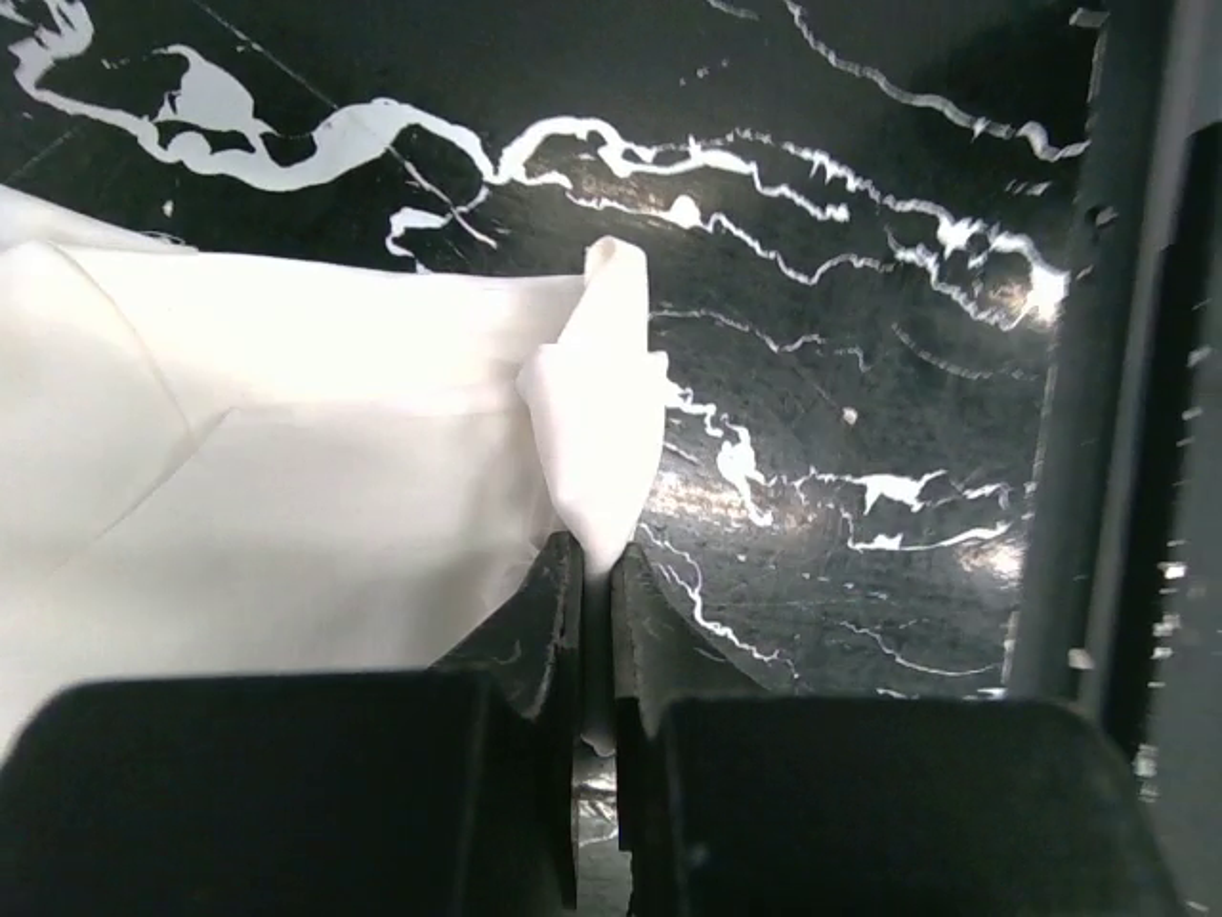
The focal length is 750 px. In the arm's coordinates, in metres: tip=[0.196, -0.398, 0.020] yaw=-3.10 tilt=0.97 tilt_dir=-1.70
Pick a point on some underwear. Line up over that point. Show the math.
Underwear: at (287, 459)
Spot straight below the gripper: (604, 562)
Offset right in the picture ≈ -0.060 m
Offset up in the picture ≈ 0.020 m
Picture right, in the arm's axes = (cos(yaw), sin(yaw)) = (cos(-3.10), sin(-3.10)) = (-0.999, -0.042)
Picture up, in the arm's axes = (-sin(yaw), cos(yaw)) = (0.042, -0.999)
Move = offset right × picture right + offset up × picture up = -0.060 × (-0.999, -0.042) + 0.020 × (0.042, -0.999) = (0.061, -0.017) m
Goal = tip + move = (0.196, -0.398) + (0.061, -0.017) = (0.257, -0.415) m
Distance to move = √(0.061² + (-0.017)²) = 0.063 m
Lined up already (within 0.02 m)? 0.063 ≥ 0.02, so no
